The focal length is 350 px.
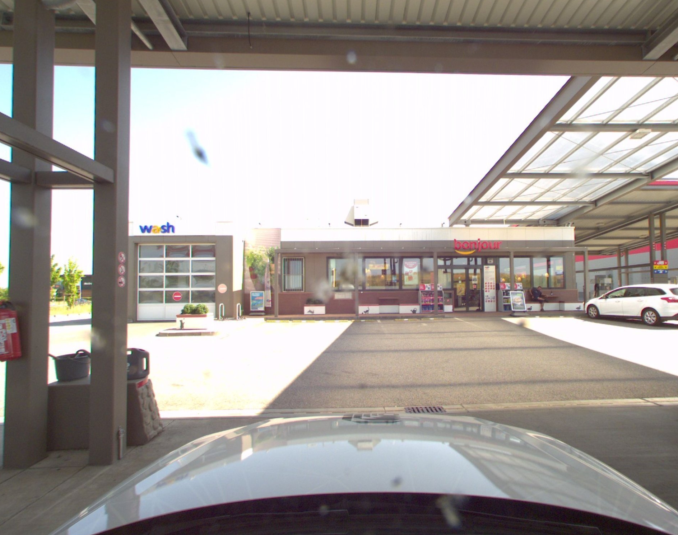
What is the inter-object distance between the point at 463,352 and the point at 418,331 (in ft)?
12.7

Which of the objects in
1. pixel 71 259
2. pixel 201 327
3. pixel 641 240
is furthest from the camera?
pixel 71 259

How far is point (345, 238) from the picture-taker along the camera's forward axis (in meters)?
17.9

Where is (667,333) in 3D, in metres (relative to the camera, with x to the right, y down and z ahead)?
(9.87, 1.96, 9.60)

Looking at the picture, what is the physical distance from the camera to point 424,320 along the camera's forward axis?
1468cm

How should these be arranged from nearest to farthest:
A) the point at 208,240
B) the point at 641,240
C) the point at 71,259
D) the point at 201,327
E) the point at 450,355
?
the point at 450,355 < the point at 201,327 < the point at 208,240 < the point at 641,240 < the point at 71,259

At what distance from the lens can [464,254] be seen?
57.5ft

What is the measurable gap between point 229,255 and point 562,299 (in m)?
16.7

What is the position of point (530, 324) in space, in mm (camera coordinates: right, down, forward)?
(7190, 2109, 12389)

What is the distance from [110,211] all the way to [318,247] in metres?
14.6

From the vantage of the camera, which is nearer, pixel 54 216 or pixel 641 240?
pixel 54 216

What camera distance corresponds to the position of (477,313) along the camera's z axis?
16.3m

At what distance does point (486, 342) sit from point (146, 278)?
1670cm

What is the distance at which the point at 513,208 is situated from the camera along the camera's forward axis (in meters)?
17.7

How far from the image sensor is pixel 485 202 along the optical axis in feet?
49.3

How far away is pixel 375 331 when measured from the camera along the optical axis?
1172 cm

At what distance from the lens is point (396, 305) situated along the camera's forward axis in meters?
17.4

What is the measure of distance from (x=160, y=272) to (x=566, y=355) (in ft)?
63.7

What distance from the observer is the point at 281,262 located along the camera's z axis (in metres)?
17.9

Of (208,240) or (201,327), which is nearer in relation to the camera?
(201,327)

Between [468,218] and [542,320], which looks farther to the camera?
[468,218]

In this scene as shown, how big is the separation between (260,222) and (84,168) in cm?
1511

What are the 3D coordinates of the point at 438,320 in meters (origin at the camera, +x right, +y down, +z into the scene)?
(4.28, 2.23, 14.38)
